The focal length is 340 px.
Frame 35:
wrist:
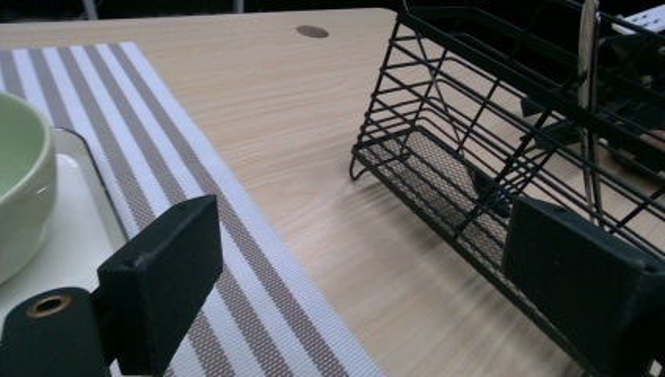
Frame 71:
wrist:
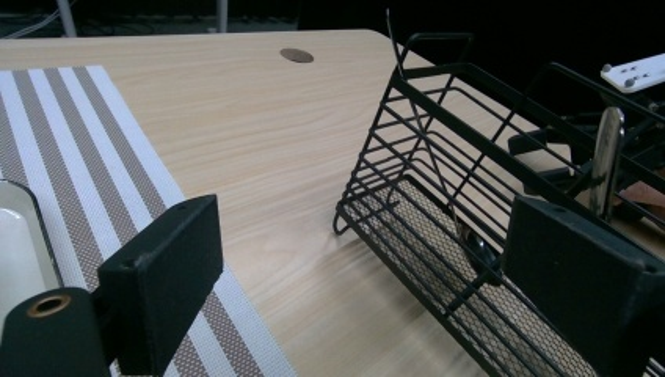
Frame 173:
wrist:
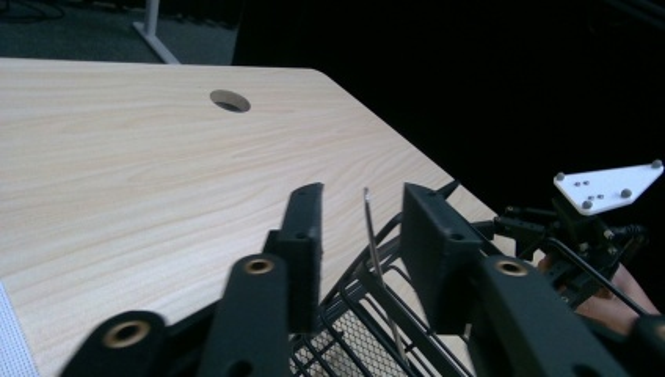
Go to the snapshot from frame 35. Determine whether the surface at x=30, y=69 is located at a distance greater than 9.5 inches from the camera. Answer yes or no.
yes
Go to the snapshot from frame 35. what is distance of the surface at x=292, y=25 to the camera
20.1 inches
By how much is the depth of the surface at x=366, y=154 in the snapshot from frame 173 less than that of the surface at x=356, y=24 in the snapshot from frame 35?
4.3 inches
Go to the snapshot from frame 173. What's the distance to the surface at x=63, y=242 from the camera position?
8.3 inches
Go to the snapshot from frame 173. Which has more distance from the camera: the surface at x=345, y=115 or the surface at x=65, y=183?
the surface at x=345, y=115
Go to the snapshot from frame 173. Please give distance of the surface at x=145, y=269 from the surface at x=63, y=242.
2.0 inches
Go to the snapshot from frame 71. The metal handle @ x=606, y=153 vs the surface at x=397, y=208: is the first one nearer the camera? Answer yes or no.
yes
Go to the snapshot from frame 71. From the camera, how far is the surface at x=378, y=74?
20.0 inches
